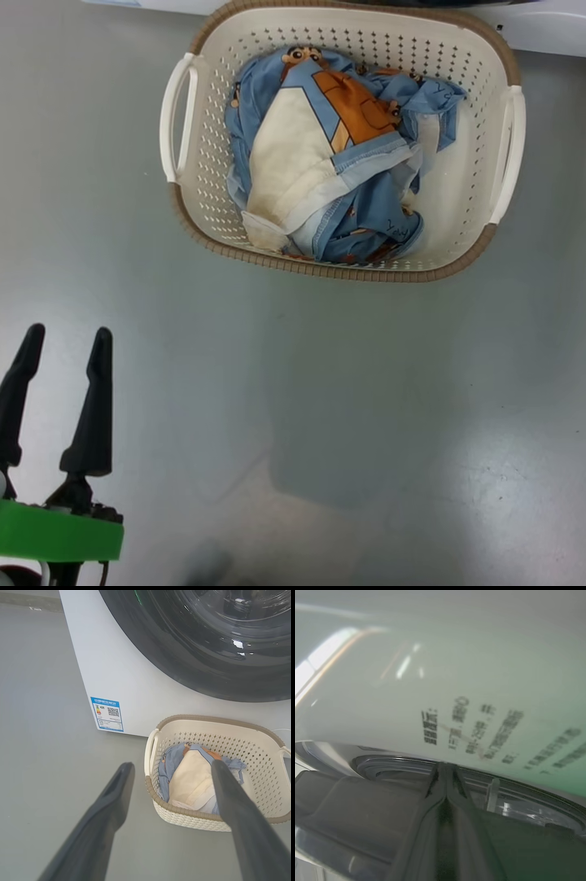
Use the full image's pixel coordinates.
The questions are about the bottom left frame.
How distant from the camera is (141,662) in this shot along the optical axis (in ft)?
1.20

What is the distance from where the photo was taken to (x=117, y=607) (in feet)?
0.92

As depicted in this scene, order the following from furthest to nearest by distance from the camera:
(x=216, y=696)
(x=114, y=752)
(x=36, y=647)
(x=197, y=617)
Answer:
(x=36, y=647), (x=114, y=752), (x=216, y=696), (x=197, y=617)

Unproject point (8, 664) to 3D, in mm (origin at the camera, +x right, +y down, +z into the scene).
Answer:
(-474, -248, 761)

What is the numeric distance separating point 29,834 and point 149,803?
235 millimetres

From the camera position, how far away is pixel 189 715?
42.4 cm

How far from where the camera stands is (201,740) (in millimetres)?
465

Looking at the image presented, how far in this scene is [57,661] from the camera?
2.549ft

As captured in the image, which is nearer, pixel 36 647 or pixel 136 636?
pixel 136 636

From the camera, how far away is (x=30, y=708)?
24.74 inches

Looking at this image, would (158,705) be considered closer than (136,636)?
No

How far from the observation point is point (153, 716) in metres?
0.47

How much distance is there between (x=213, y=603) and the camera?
0.953 feet

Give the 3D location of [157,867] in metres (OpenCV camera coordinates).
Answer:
(0.023, 0.243, 0.372)

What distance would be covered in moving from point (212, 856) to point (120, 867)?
17.2cm

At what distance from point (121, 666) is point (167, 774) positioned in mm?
240

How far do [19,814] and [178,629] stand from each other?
0.46 meters
